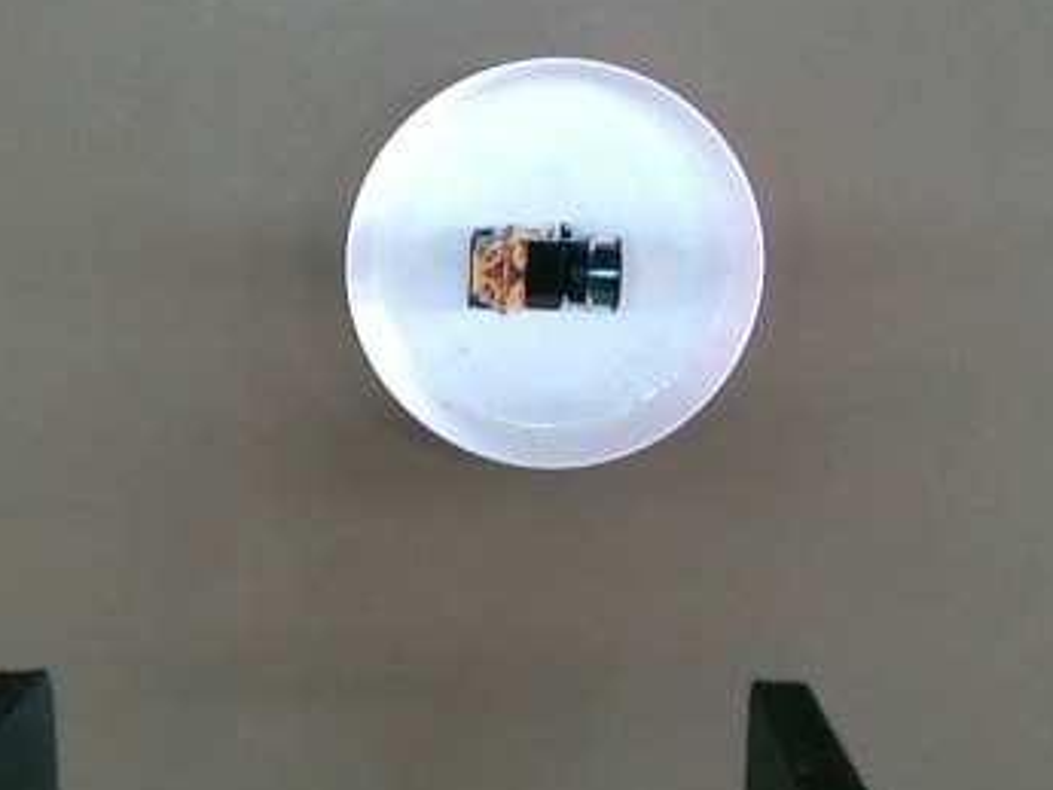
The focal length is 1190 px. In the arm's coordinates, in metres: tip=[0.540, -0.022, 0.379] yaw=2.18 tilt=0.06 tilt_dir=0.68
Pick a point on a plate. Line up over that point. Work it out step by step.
Plate: pixel (532, 144)
Spot straight below the gripper: (454, 267)
Error right in the image ≈ 0.036 m
Error up in the image ≈ 0.054 m
Image right, in the arm's axes = (cos(yaw), sin(yaw)) = (cos(2.18), sin(2.18)) = (-0.572, 0.820)
Image up, in the arm's axes = (-sin(yaw), cos(yaw)) = (-0.820, -0.572)
Move = error right × image right + error up × image up = 0.036 × (-0.572, 0.820) + 0.054 × (-0.820, -0.572) = (-0.065, -0.001) m
Target = tip + move = (0.540, -0.022) + (-0.065, -0.001) = (0.475, -0.023) m
Length of the move = √((-0.065)² + (-0.001)²) = 0.065 m
Lined up before the move (within 0.02 m)? 0.065 ≥ 0.02, so no
